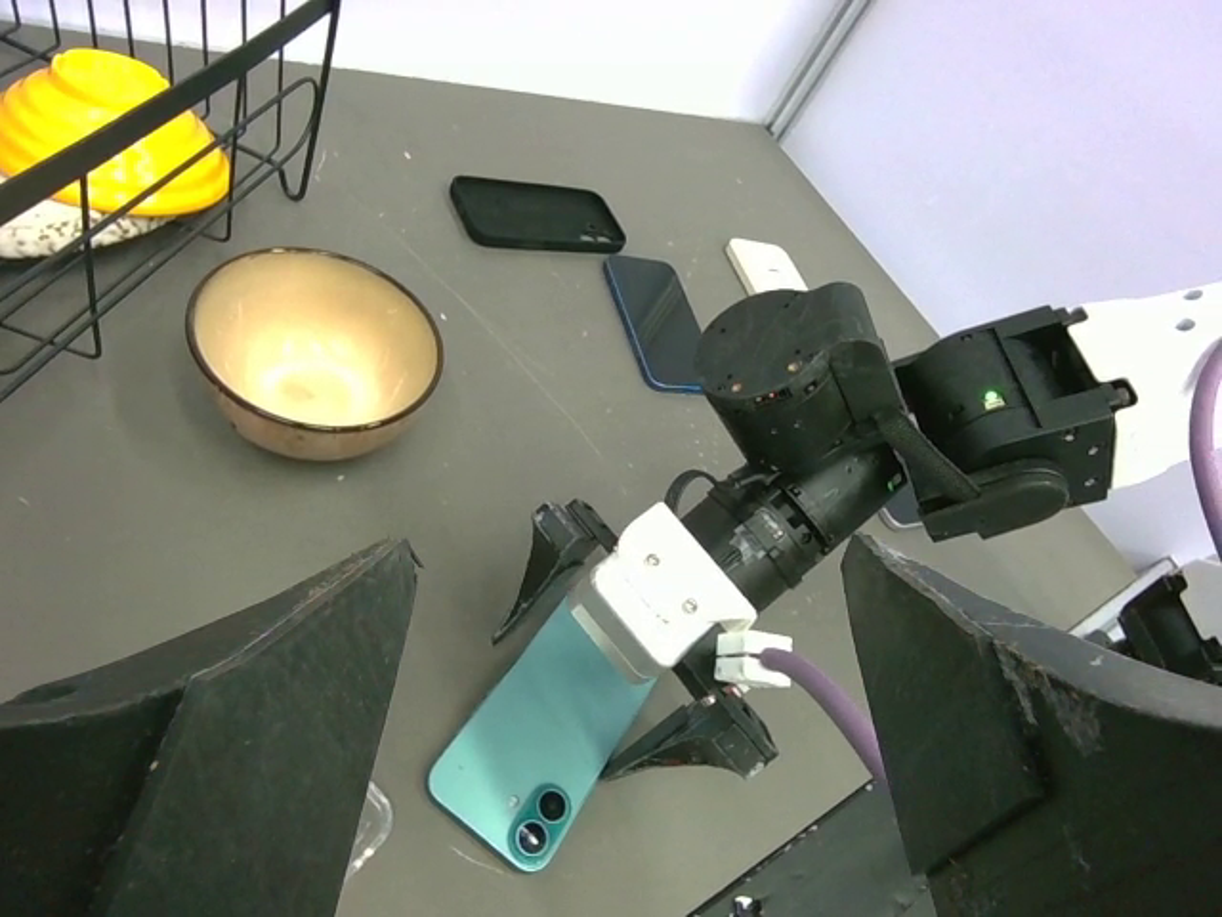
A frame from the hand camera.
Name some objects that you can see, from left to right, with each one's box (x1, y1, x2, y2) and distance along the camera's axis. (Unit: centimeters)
1. yellow bowl: [0, 48, 229, 216], 40.2 cm
2. black wire basket: [0, 0, 340, 401], 36.2 cm
3. white speckled bowl: [0, 201, 170, 260], 40.1 cm
4. beige bowl: [187, 248, 443, 460], 44.1 cm
5. black phone case: [451, 176, 626, 254], 62.3 cm

